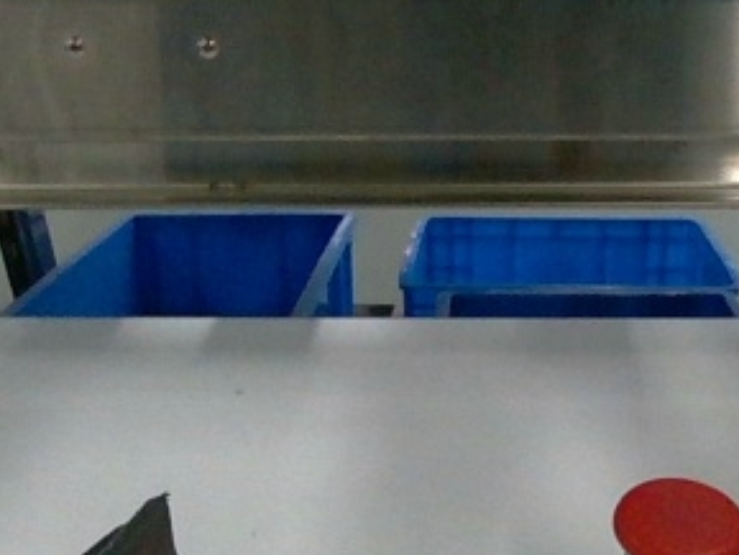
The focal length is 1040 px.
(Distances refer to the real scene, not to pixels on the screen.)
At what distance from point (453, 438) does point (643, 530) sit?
17.3cm

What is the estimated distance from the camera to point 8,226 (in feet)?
4.541

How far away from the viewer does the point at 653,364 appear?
488 mm

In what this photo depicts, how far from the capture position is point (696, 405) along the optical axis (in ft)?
1.491

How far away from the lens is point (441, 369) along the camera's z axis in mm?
496

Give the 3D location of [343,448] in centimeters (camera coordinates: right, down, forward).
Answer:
(-1.0, 7.4, 44.6)

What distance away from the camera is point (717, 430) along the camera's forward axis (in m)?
0.437

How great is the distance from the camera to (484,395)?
0.475 m

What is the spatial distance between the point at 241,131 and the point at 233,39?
3.9 cm

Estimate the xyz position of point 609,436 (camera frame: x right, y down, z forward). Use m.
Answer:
(0.104, 0.069, 0.439)

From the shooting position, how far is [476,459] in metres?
0.433

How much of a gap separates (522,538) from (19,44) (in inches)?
11.53

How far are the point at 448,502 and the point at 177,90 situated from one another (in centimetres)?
21.0

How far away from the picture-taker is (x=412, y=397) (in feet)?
1.564

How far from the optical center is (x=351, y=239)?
4.807 feet

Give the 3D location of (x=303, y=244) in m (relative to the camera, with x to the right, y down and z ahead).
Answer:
(-0.094, -0.047, 1.552)
